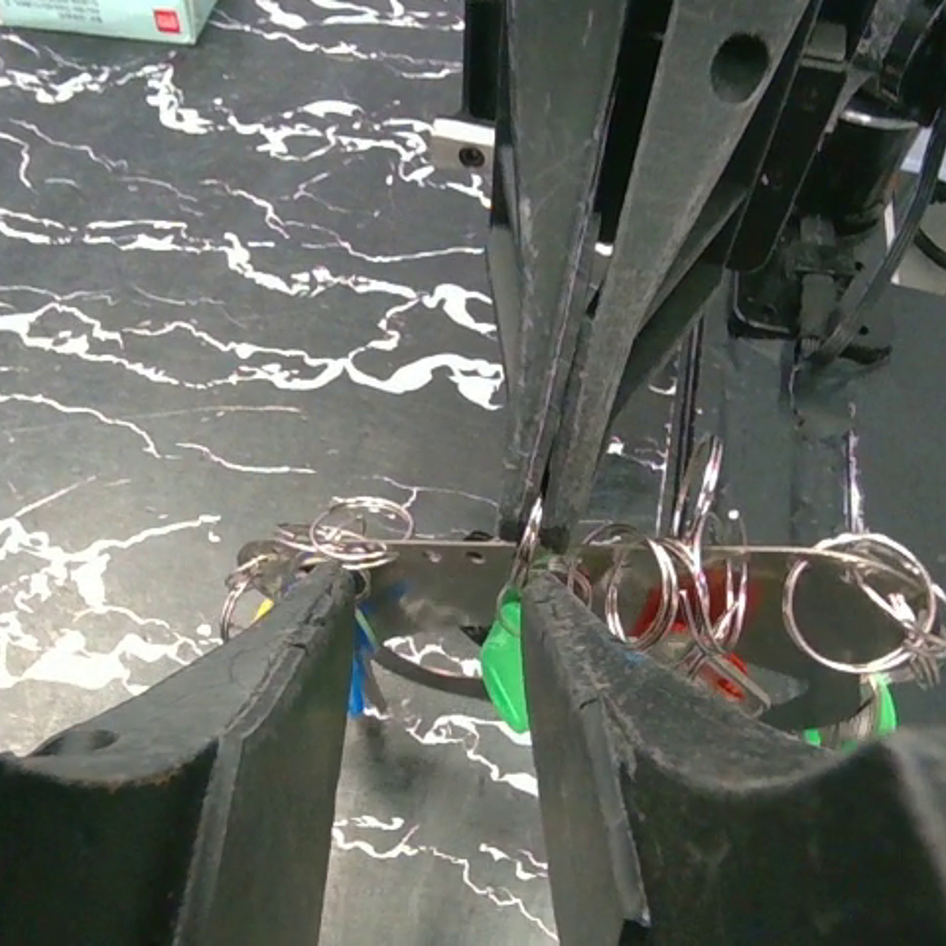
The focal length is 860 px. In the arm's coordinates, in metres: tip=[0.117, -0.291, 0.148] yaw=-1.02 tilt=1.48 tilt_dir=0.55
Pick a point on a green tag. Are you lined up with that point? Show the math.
Green tag: at (501, 651)
Where the gripper would land, going straight down: (415, 787)
Error right in the picture ~ 0.015 m
Error up in the picture ~ -0.002 m
Picture right, in the arm's axes = (cos(yaw), sin(yaw)) = (cos(-1.02), sin(-1.02)) = (0.523, -0.852)
Picture up, in the arm's axes = (-sin(yaw), cos(yaw)) = (0.852, 0.523)
Move = error right * picture right + error up * picture up = 0.015 * (0.523, -0.852) + (-0.002) * (0.852, 0.523) = (0.006, -0.014) m
New position = tip + move = (0.117, -0.291) + (0.006, -0.014) = (0.123, -0.305) m
Distance to move = sqrt(0.006**2 + (-0.014)**2) = 0.015 m
Lined up (within 0.02 m)? 0.015 < 0.02, so yes
